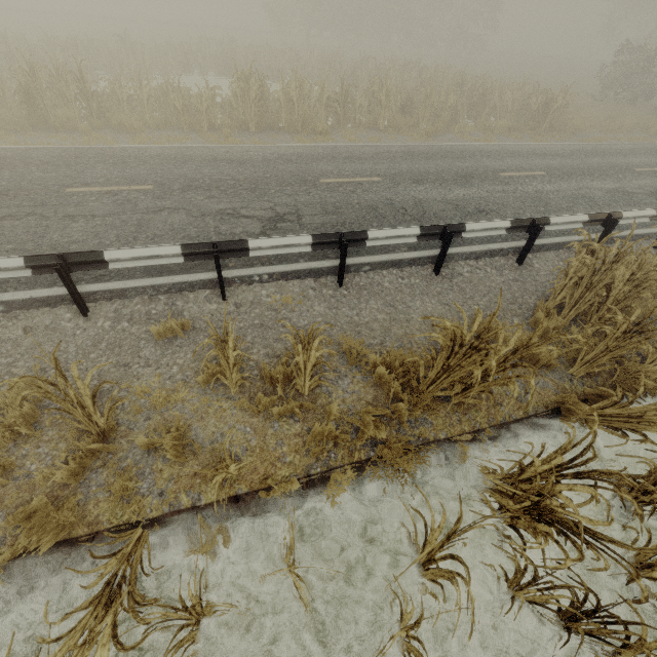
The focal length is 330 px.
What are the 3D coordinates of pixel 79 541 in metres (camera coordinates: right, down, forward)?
(-2.40, 2.05, 3.16)

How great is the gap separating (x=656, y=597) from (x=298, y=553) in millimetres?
4007

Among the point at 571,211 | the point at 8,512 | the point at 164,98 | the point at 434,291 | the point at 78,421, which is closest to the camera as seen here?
the point at 8,512

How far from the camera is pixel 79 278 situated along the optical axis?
533 centimetres

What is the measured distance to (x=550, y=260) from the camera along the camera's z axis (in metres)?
7.21

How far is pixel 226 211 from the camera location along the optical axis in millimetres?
7160

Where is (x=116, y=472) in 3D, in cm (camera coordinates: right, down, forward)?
(-208, 141, 322)

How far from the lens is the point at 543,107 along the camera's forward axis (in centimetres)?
1565

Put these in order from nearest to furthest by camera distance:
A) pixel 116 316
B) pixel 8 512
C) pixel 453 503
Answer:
pixel 8 512 → pixel 453 503 → pixel 116 316

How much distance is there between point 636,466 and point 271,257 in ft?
21.7

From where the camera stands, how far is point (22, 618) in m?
2.99

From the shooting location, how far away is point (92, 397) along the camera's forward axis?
10.7ft

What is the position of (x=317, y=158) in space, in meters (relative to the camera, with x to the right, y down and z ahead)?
(-0.33, -5.26, 10.17)

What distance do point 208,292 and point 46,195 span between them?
191 inches

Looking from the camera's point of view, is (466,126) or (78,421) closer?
(78,421)

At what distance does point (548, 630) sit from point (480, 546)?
86cm

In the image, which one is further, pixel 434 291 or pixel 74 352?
pixel 434 291

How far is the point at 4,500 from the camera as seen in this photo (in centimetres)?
319

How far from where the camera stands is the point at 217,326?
503cm

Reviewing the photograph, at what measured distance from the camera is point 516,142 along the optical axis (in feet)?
47.4

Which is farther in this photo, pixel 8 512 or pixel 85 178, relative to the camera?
pixel 85 178
